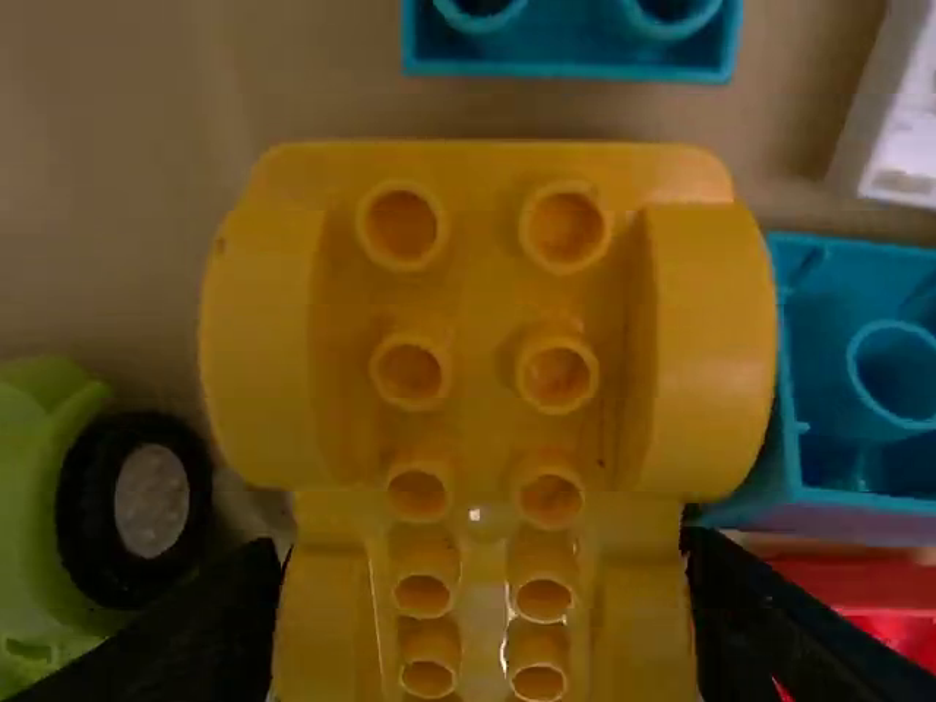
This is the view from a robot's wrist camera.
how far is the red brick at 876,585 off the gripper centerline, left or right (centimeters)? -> right by 6.2
